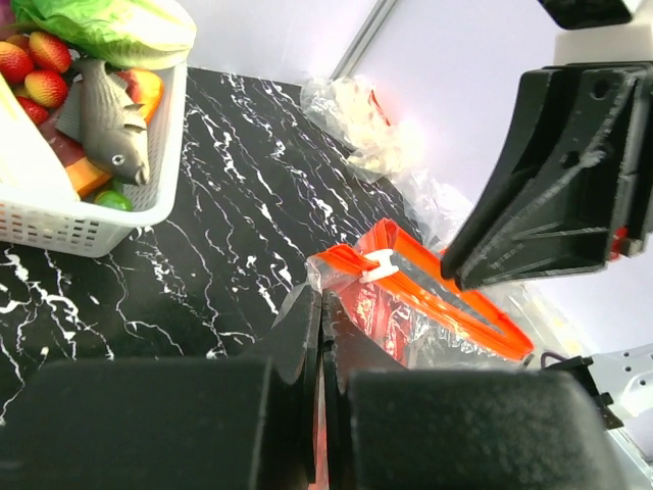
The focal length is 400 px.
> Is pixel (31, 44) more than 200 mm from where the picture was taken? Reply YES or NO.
YES.
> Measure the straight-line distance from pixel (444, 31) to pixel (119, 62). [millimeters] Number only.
631
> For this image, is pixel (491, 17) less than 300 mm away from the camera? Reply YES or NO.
NO.
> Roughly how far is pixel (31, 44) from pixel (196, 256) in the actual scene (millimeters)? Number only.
269
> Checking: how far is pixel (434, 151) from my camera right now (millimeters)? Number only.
863
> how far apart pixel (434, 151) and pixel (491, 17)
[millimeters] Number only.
266
